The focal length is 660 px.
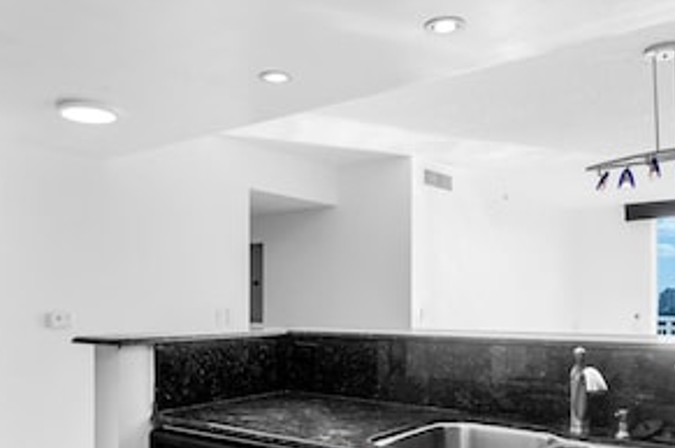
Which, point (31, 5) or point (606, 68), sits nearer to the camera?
point (31, 5)

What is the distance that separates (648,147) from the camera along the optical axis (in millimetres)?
5282

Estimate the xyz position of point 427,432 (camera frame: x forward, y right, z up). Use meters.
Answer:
(1.96, 0.28, -0.64)

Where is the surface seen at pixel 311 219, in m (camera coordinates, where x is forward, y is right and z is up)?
(6.04, -0.23, 0.02)

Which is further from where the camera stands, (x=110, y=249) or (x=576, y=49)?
(x=110, y=249)

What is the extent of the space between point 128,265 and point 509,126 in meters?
2.75

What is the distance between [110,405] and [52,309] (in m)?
2.15

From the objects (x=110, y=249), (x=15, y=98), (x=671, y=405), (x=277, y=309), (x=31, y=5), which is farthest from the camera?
(x=277, y=309)

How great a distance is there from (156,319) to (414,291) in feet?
6.74

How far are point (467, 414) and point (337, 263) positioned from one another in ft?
12.3

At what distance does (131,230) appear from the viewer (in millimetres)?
4439

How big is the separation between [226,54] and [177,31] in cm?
24

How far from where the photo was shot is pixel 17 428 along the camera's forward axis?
3.76 m

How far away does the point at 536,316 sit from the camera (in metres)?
7.58

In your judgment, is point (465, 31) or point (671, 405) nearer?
point (671, 405)

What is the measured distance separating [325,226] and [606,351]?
4128 mm

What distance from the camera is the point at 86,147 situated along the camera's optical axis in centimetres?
397

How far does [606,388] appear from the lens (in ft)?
5.97

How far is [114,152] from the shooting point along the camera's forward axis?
162 inches

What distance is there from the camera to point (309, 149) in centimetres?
533

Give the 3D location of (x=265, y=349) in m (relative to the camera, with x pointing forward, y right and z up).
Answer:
(2.54, -0.28, -0.50)

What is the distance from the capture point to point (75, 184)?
417 cm

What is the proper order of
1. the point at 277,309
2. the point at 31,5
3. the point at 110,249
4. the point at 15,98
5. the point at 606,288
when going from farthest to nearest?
1. the point at 606,288
2. the point at 277,309
3. the point at 110,249
4. the point at 15,98
5. the point at 31,5
